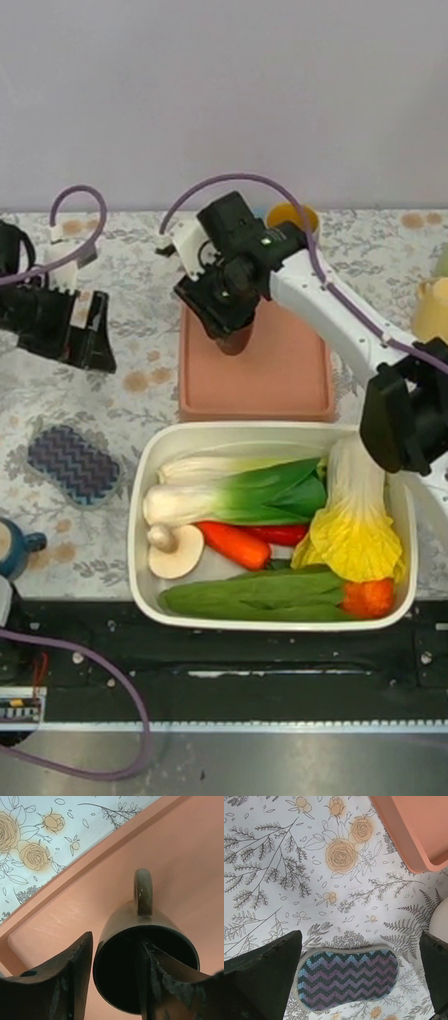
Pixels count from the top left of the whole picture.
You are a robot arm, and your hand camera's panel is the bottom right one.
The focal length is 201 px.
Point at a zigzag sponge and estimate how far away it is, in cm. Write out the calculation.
Location: (348, 976)
Edge pixels: (343, 949), (346, 1003)
Span in pixels = √((346 - 343)² + (1003 - 949)²) = 54 px
True span ≈ 7.8 cm
Depth = focal length · true span / span in pixels = 201 · 7.8 / 54 = 29.0 cm
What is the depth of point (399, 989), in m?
0.329
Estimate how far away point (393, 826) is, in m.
0.241
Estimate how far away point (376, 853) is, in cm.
25.8
